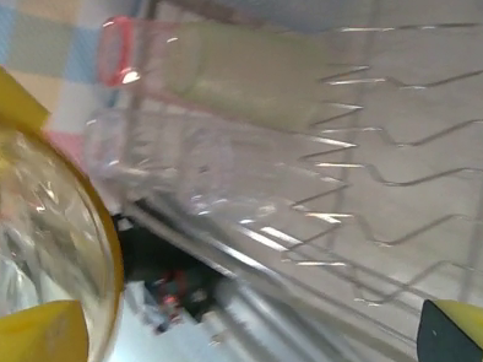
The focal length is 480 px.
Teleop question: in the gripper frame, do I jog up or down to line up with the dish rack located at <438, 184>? Down.
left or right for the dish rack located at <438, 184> right
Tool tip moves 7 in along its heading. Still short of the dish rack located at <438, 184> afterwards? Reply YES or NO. YES.
